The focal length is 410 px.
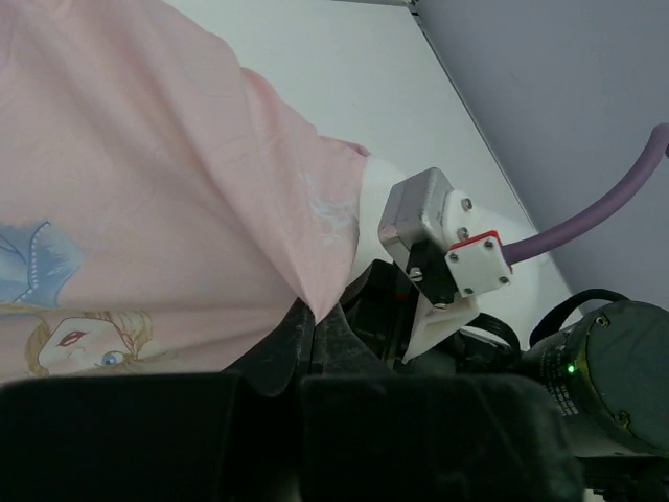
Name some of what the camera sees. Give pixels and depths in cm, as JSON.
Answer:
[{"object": "pink cloth", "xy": [157, 209], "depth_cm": 21.5}]

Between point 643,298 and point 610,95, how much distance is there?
326 mm

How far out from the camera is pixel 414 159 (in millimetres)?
622

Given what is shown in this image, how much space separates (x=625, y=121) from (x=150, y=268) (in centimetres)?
69.5

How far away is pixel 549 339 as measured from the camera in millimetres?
183

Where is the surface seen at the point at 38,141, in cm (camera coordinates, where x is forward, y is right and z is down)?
(20.3, -15.0, -5.8)

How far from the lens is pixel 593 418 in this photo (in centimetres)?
15.4

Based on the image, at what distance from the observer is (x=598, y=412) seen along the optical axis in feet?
0.497

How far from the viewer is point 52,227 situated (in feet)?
0.655

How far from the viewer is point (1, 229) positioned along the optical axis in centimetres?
18.9

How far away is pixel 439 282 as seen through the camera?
0.550ft

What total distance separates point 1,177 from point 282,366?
19.5cm

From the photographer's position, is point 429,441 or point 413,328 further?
point 413,328

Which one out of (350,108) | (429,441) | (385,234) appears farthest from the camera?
(350,108)

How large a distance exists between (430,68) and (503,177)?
0.234 m

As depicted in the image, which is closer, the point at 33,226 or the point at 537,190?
the point at 33,226

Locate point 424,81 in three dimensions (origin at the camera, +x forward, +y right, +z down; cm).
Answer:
(70.8, 15.2, -30.6)

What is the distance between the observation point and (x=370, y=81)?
2.088 ft
